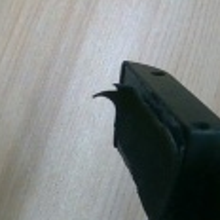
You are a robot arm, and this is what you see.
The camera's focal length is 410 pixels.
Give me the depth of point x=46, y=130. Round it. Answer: About 6 inches.
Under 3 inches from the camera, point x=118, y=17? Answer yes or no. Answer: No.
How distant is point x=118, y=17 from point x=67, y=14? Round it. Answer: About 1 inch.
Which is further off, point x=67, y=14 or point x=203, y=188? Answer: Point x=67, y=14.
